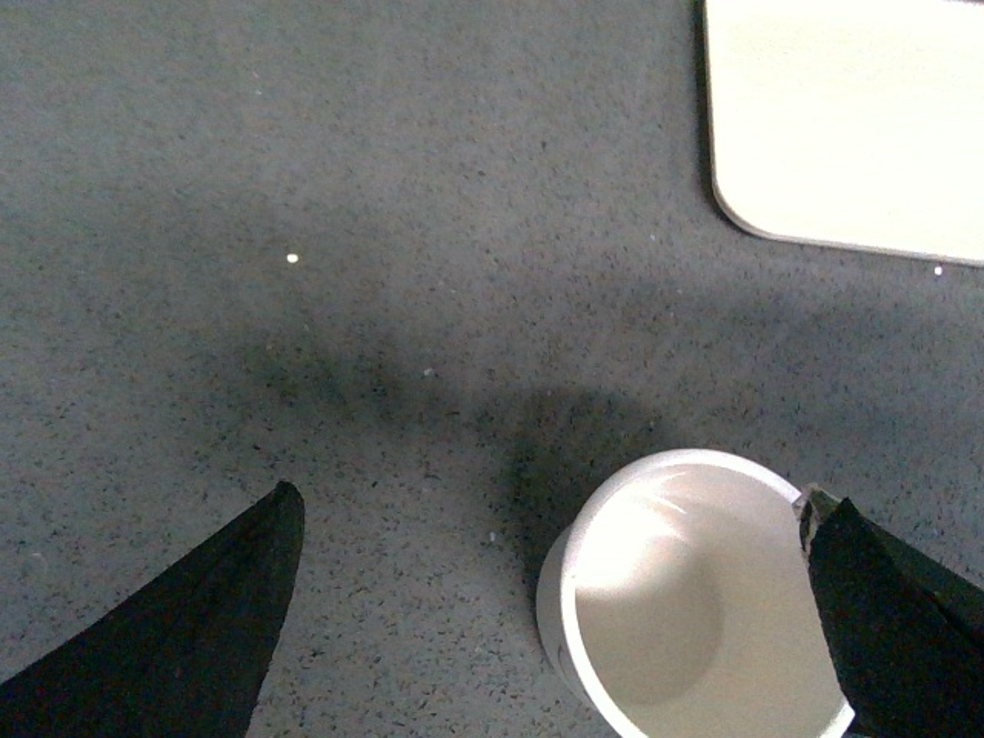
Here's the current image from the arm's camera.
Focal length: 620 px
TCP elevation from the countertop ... 6.5in
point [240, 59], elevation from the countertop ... 0.0in
